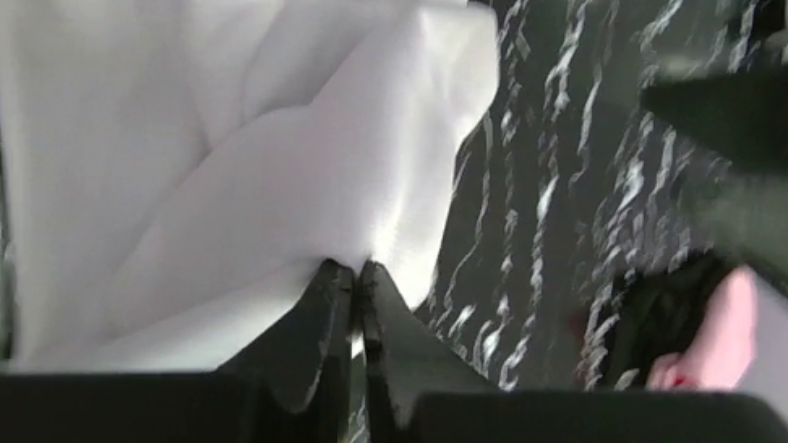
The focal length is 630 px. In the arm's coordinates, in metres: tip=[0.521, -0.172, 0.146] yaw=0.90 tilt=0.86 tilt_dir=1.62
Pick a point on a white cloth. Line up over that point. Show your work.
White cloth: at (222, 120)
Where the gripper would land: (260, 210)
Error right in the picture ≈ 0.012 m (measured parallel to the ground, though from here the point appears left of the landing spot)
Error up in the picture ≈ 0.016 m
Picture right, in the arm's axes = (cos(yaw), sin(yaw)) = (cos(0.90), sin(0.90)) = (0.622, 0.783)
Picture up, in the arm's axes = (-sin(yaw), cos(yaw)) = (-0.783, 0.622)
Move = error right × picture right + error up × picture up = 0.012 × (0.622, 0.783) + 0.016 × (-0.783, 0.622) = (-0.005, 0.019) m
Goal = tip + move = (0.521, -0.172) + (-0.005, 0.019) = (0.516, -0.153) m
Distance to move = √((-0.005)² + 0.019²) = 0.01965 m
Lined up to begin with (within 0.02 m)? 0.01965 < 0.02, so yes
